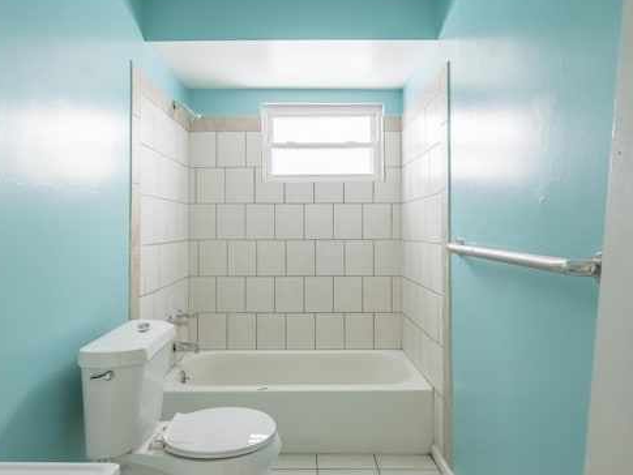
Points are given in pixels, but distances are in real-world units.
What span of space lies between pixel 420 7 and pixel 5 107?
2004mm

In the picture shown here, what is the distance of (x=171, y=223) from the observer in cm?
273

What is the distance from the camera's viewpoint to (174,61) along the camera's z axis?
2.58m

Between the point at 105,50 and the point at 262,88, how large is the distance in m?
1.46

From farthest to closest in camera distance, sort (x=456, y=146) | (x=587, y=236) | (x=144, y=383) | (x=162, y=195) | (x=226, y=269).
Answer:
(x=226, y=269) → (x=162, y=195) → (x=456, y=146) → (x=144, y=383) → (x=587, y=236)

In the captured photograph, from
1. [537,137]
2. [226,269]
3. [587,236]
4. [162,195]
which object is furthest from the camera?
[226,269]

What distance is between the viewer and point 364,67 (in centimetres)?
269

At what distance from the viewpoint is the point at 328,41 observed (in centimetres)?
231

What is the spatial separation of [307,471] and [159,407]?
0.94 meters

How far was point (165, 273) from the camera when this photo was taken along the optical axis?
102 inches

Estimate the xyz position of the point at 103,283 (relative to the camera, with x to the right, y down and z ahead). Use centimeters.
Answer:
(-87, 19, 180)

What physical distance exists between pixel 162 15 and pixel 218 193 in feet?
3.97

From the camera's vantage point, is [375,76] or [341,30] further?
[375,76]

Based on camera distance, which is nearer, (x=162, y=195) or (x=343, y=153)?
(x=162, y=195)

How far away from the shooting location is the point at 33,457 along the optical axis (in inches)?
52.9

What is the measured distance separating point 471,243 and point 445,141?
1.83 ft

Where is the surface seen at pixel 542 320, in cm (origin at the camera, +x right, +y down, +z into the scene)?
(63, 23, 128)

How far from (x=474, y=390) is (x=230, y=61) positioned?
214 centimetres

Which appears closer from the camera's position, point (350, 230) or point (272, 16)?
point (272, 16)

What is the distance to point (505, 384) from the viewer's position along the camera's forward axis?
1539 millimetres

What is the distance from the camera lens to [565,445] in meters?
1.17

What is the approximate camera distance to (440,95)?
86.9 inches

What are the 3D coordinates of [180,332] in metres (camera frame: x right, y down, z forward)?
(-0.89, 0.62, 2.92)
